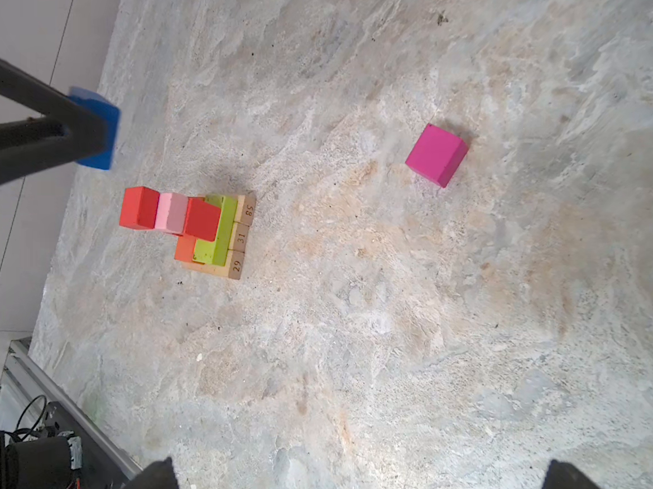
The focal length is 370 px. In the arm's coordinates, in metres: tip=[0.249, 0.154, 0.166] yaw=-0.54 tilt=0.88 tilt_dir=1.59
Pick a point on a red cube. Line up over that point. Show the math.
Red cube: at (140, 198)
Where the gripper would land: (493, 419)
Offset right in the image ≈ -0.239 m
Offset up in the image ≈ 0.152 m
Image right, in the arm's axes = (cos(yaw), sin(yaw)) = (cos(-0.54), sin(-0.54)) = (0.858, -0.514)
Image up, in the arm's axes = (-sin(yaw), cos(yaw)) = (0.514, 0.858)
Move = offset right × image right + offset up × image up = -0.239 × (0.858, -0.514) + 0.152 × (0.514, 0.858) = (-0.127, 0.253) m
Target = tip + move = (0.249, 0.154) + (-0.127, 0.253) = (0.122, 0.407) m
Length of the move = √((-0.127)² + 0.253²) = 0.283 m
Already lined up (within 0.02 m)? 0.283 ≥ 0.02, so no
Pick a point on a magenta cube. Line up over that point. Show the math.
Magenta cube: at (438, 154)
Where the gripper would land: (493, 419)
Offset right in the image ≈ -0.018 m
Offset up in the image ≈ 0.156 m
Image right, in the arm's axes = (cos(yaw), sin(yaw)) = (cos(-0.54), sin(-0.54)) = (0.858, -0.514)
Image up, in the arm's axes = (-sin(yaw), cos(yaw)) = (0.514, 0.858)
Move = offset right × image right + offset up × image up = -0.018 × (0.858, -0.514) + 0.156 × (0.514, 0.858) = (0.065, 0.143) m
Target = tip + move = (0.249, 0.154) + (0.065, 0.143) = (0.314, 0.297) m
Length of the move = √(0.065² + 0.143²) = 0.157 m
Already lined up (within 0.02 m)? 0.157 ≥ 0.02, so no
